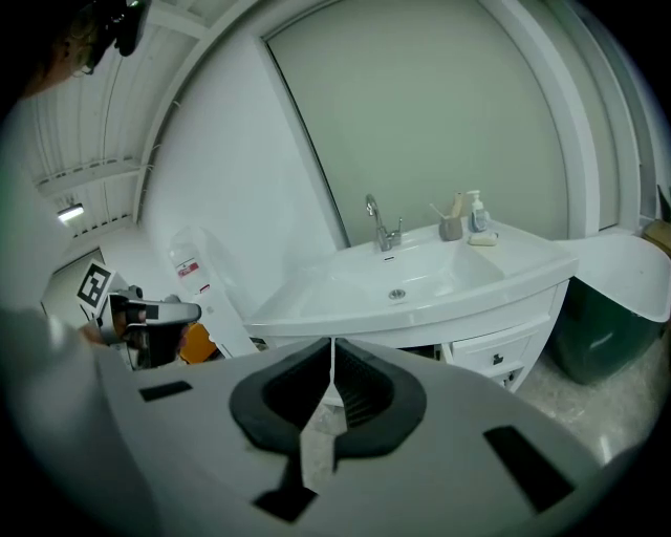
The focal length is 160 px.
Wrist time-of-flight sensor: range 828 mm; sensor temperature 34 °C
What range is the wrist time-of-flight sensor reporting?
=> 828 mm
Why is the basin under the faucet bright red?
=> It isn't red; it's white.
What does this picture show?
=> A wide-angle view past a gripper's dark jaws shows a white bathroom vanity with a chrome faucet, a pump bottle and a cup on its edge, a large pale green panel behind it, and a dark green container to the right.
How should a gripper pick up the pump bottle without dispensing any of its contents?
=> Grip its body gently, avoiding the pump.
From the camera's viewpoint, is the spot at (353, 147) closer in than the sink at (419, 278)? Reply YES or NO.
=> NO
